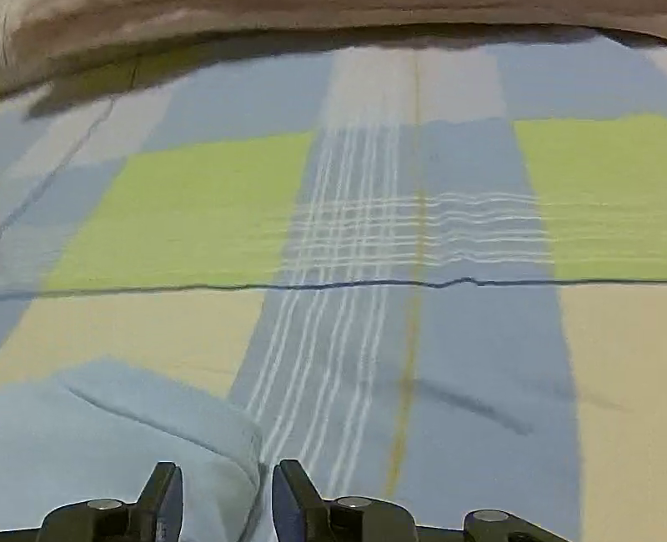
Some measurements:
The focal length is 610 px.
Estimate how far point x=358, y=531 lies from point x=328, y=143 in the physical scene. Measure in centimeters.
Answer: 35.1
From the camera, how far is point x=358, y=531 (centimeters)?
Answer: 9.2
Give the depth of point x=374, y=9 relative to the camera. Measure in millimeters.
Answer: 527
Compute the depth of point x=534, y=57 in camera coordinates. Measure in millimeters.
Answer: 477
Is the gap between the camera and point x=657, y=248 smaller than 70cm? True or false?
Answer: True.
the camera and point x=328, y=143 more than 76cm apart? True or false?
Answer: False.
